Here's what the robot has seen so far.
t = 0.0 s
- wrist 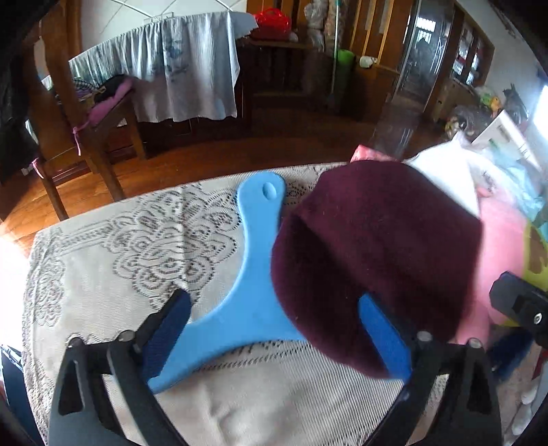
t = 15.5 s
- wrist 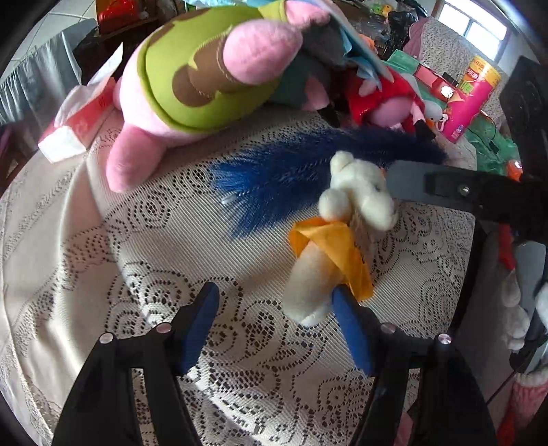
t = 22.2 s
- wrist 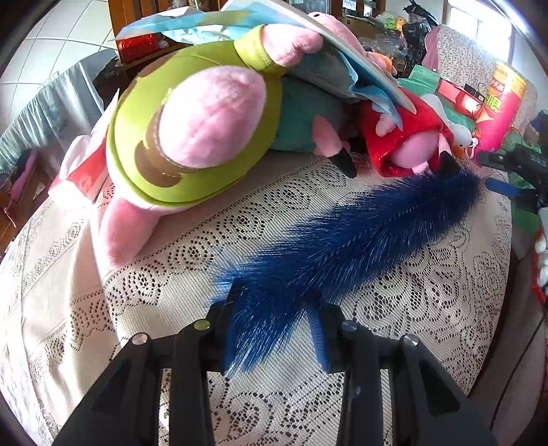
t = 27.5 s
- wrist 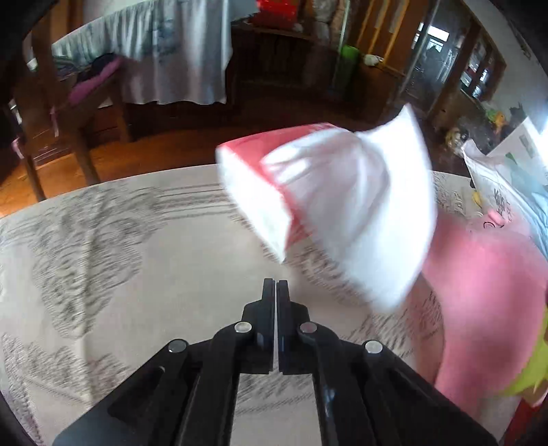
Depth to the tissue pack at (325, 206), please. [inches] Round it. By my estimate, the tissue pack at (325, 206) is 4 in from the camera.
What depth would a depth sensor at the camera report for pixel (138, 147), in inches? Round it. The depth of pixel (138, 147) is 33 in.
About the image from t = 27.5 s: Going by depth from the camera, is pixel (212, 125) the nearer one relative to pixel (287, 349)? no
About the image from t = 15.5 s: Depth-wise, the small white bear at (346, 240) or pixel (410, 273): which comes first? The nearer to the camera, of the small white bear at (346, 240) and pixel (410, 273), is the small white bear at (346, 240).
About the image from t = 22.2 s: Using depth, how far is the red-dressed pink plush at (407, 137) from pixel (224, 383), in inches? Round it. Going straight from the red-dressed pink plush at (407, 137) to pixel (224, 383) covers 11 in.
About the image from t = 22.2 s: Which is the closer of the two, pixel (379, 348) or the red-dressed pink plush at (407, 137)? Between the red-dressed pink plush at (407, 137) and pixel (379, 348), the nearer to the camera turns out to be pixel (379, 348).
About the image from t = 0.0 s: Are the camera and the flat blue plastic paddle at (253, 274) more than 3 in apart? yes
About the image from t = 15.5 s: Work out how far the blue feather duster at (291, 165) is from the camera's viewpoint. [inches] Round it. From the lens, the blue feather duster at (291, 165) is about 5 in away.
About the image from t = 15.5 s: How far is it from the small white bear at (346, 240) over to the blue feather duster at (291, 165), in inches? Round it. Taking depth into account, the small white bear at (346, 240) and the blue feather duster at (291, 165) are 3 in apart.
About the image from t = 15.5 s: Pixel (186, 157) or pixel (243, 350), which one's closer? Out of pixel (243, 350) and pixel (186, 157), closest to the camera is pixel (243, 350).
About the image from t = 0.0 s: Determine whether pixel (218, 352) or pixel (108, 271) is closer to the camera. Depth-wise, of pixel (218, 352) and pixel (108, 271), the nearer is pixel (218, 352).
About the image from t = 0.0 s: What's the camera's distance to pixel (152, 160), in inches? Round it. The depth of pixel (152, 160) is 38 in.
